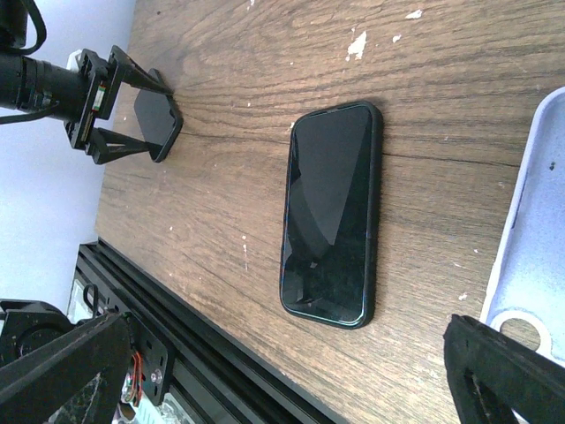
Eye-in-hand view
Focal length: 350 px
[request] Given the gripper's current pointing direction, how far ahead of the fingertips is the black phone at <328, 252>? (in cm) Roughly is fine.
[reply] 13
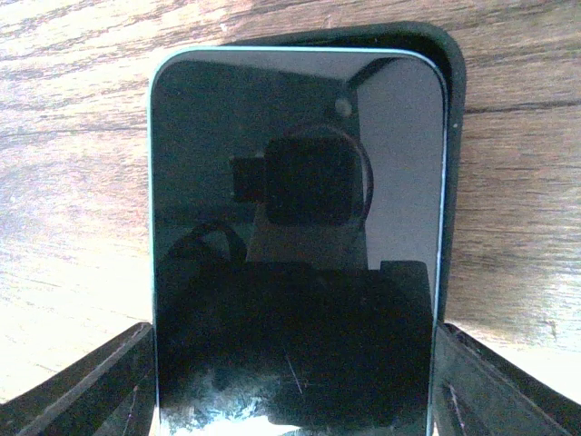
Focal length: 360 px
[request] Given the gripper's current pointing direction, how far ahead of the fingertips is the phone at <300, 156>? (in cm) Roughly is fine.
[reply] 1
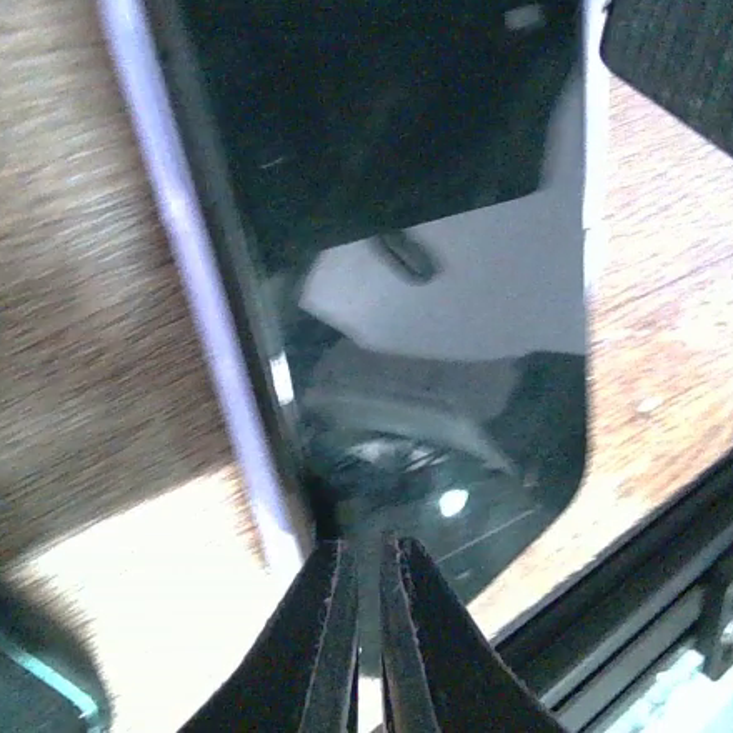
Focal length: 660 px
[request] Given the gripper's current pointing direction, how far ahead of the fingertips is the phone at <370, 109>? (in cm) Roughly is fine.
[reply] 3
